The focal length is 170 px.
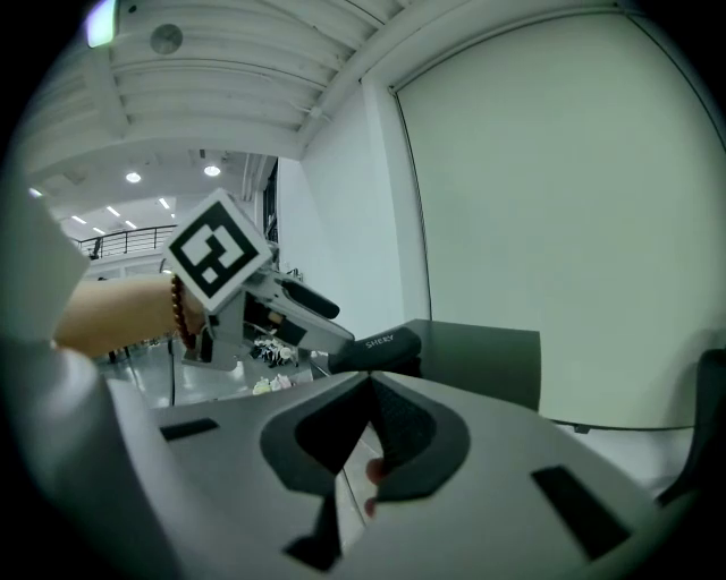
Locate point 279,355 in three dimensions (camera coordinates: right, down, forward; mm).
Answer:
(-998, 790, 1807)

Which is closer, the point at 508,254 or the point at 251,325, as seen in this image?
the point at 251,325

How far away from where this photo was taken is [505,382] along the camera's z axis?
0.18 metres

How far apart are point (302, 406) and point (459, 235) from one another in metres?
0.93

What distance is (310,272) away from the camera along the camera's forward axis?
1707 mm

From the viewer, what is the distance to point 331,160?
1221 mm

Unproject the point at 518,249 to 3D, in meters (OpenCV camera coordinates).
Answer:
(0.651, -0.161, 0.573)

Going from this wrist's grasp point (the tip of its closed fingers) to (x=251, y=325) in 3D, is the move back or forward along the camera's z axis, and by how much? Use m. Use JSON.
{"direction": "forward", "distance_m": 0.030}

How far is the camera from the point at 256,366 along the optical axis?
1.78 m

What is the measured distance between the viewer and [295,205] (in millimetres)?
1923

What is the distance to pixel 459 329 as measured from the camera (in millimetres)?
424

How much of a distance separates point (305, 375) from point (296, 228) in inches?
65.84

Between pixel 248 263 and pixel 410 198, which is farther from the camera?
pixel 410 198

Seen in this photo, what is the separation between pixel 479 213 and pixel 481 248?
0.17 m

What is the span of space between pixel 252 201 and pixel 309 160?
5.76m

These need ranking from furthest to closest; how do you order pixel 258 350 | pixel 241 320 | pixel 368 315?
pixel 258 350 > pixel 368 315 > pixel 241 320

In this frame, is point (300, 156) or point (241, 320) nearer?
point (241, 320)

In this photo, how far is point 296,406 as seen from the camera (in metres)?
0.06

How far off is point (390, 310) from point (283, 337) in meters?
0.78

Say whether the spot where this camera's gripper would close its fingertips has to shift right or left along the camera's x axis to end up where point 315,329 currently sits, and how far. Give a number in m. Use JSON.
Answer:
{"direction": "left", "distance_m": 0.038}

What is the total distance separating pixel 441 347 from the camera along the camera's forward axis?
0.34 meters

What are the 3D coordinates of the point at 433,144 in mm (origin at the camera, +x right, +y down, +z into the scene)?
(401, -838, 788)

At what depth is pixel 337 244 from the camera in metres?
1.25

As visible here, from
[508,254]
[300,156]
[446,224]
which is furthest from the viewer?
[300,156]

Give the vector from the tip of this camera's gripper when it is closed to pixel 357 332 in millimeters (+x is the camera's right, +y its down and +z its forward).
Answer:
(-43, 260, 1064)

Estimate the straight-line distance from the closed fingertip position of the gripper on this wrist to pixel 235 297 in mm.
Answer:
103

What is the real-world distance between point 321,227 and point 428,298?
1064 millimetres
